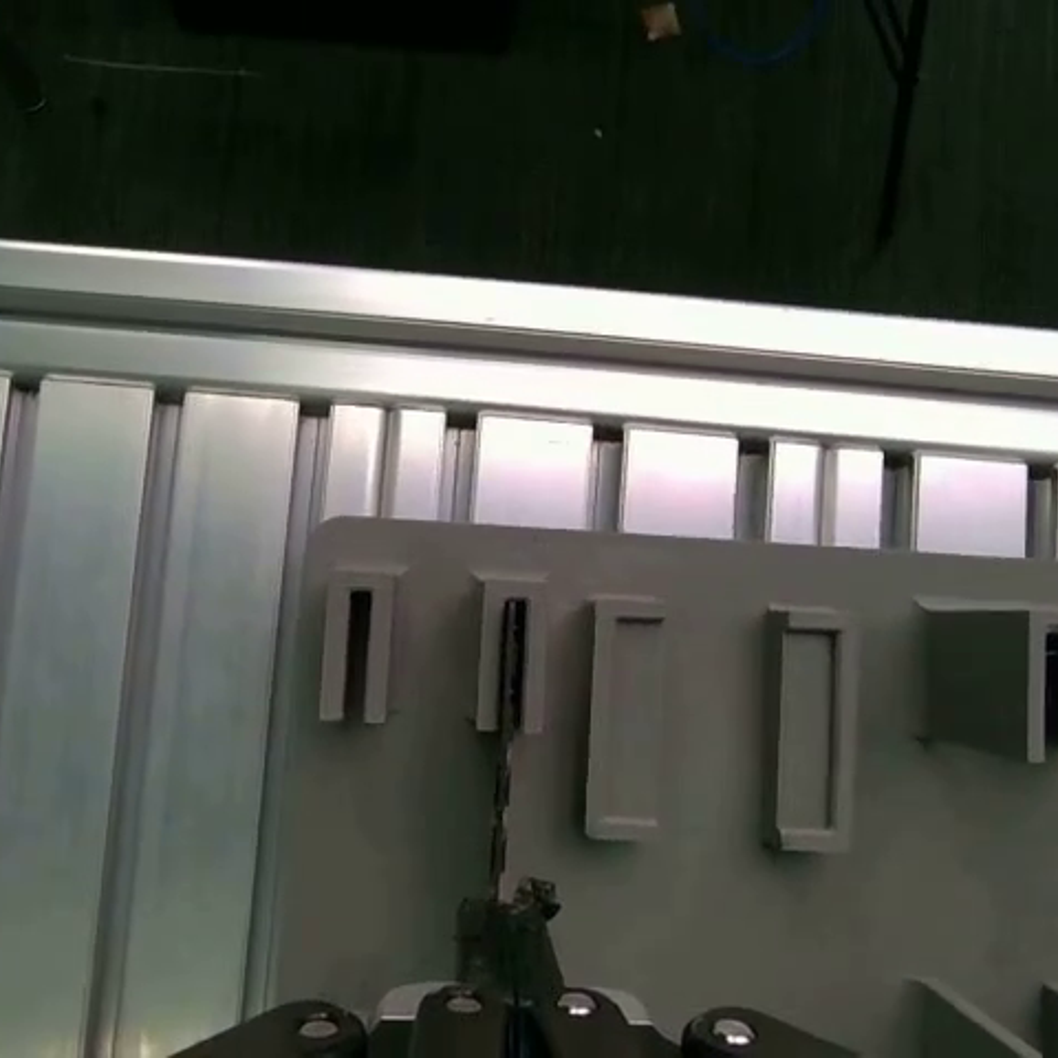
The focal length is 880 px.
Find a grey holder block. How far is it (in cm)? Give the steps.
Position in the image: (814, 662)
Opposite edges: (809, 852), (813, 609)
Size in the image = sqrt((813 - 809)**2 + (852 - 609)**2) = 243 px
Actual size ~ 5.9 cm
Distance = focal length * actual size / size in the image = 880 * 5.9 / 243 = 21.4 cm
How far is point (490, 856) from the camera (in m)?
0.22
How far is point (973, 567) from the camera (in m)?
0.23
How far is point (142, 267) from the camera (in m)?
0.23
